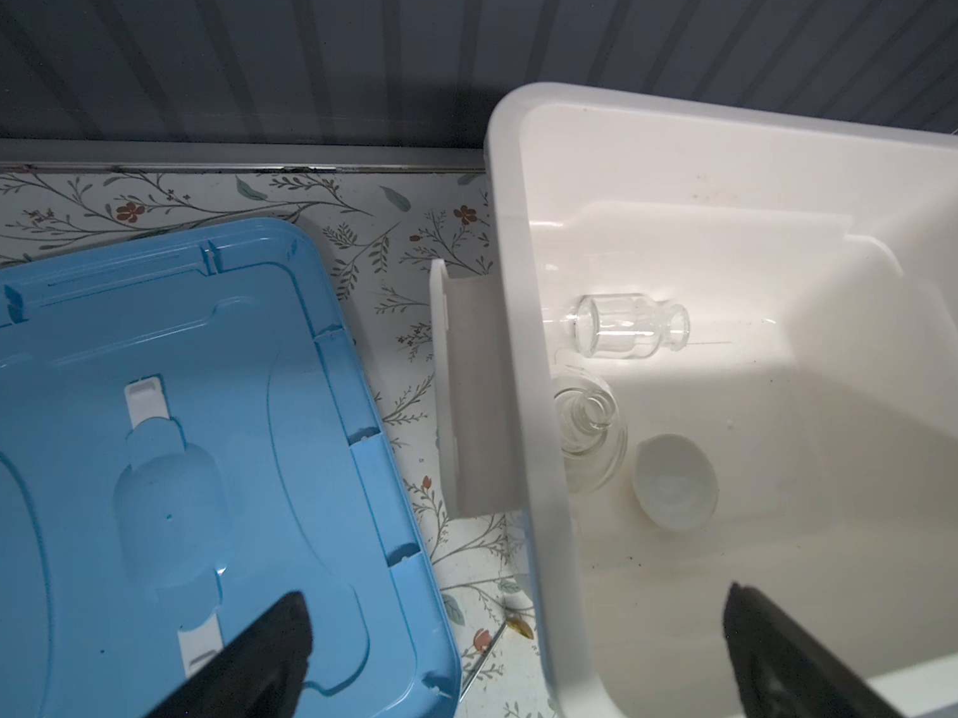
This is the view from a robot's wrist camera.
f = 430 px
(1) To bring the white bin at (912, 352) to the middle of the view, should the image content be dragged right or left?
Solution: left
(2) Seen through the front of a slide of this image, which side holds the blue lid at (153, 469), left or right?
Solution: left
